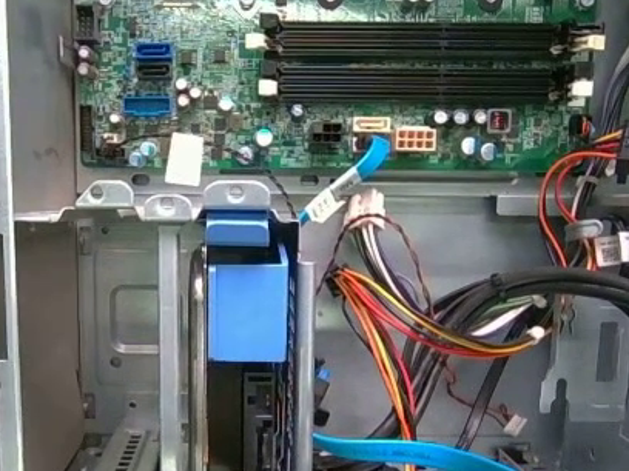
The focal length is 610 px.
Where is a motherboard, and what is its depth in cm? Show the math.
Position in the image: (281, 31)
Endpoints: (74, 36), (603, 36)
Apparent size = 603 - 74 = 529 px
Physical size ≈ 24.0 cm
Distance from the camera = focal length · physical size / apparent size = 610 · 24.0 / 529 = 27.7 cm
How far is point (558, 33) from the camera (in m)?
0.28
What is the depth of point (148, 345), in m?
0.32
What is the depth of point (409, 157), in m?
0.29
